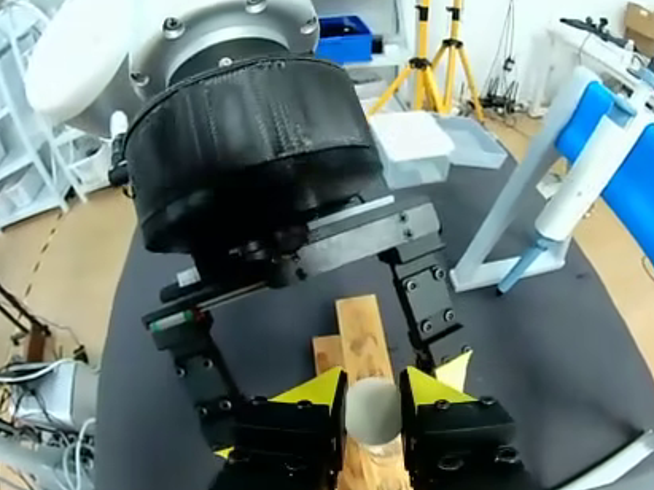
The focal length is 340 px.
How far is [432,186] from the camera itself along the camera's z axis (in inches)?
19.80

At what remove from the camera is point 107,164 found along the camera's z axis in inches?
71.09

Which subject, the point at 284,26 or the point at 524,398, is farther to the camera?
the point at 524,398

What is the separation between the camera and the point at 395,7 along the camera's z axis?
173.0cm

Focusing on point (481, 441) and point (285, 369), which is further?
point (285, 369)

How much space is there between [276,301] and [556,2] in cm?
282.4

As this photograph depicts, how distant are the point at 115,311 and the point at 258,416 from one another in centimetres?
44.5

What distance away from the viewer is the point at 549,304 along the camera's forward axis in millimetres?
340

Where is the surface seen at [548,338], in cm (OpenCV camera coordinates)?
(25.0, 10.8, 31.3)

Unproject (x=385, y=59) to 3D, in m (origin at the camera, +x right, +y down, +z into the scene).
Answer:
(0.280, -0.979, 1.560)

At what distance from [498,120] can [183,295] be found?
100.04 inches

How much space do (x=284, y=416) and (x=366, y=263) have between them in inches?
13.57

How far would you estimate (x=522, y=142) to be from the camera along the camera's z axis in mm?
1915

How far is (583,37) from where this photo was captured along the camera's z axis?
1.281 metres

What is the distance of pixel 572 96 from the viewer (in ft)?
0.626

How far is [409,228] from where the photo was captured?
131 millimetres
